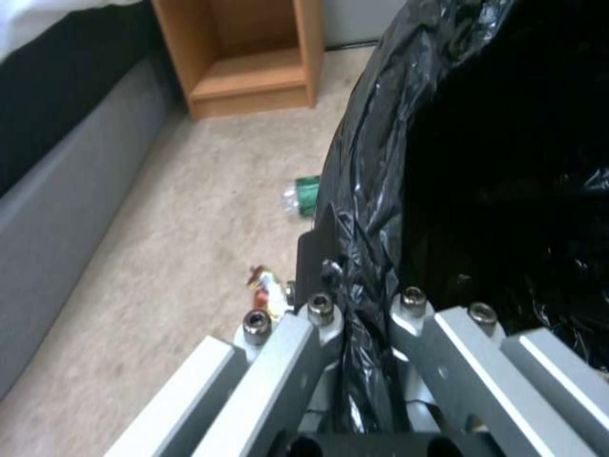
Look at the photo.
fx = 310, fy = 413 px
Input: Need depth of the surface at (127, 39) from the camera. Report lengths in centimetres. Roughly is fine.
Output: 80 centimetres
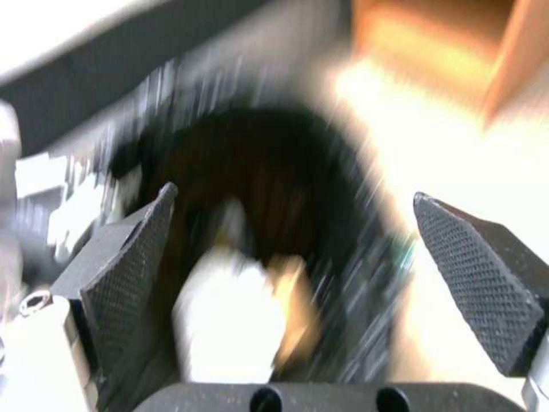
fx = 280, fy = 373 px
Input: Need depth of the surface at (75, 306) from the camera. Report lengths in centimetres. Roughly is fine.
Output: 7 centimetres
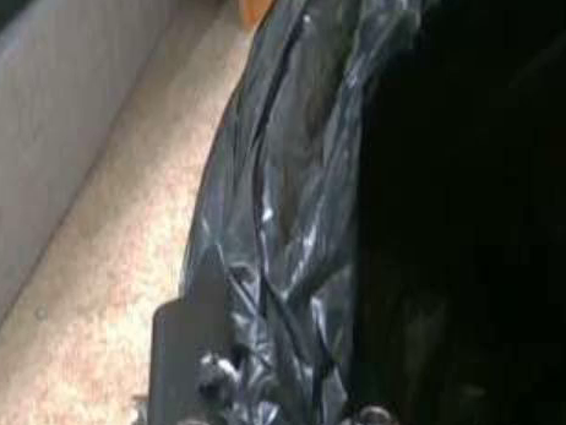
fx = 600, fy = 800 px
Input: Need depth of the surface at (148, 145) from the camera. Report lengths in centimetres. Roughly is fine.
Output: 75 centimetres
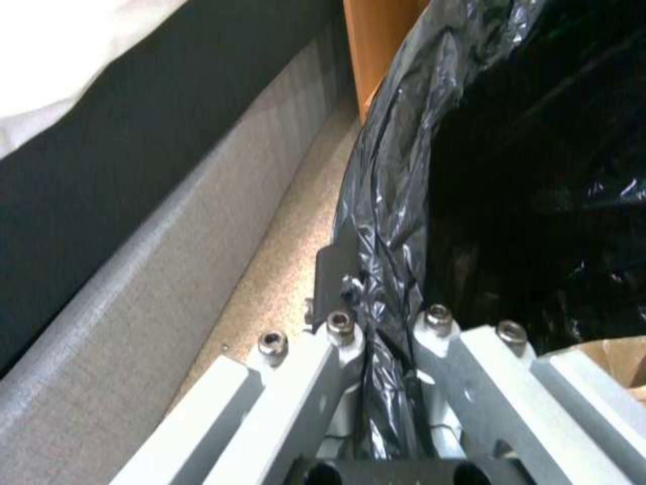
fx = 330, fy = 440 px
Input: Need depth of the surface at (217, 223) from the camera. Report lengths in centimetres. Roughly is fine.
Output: 51 centimetres
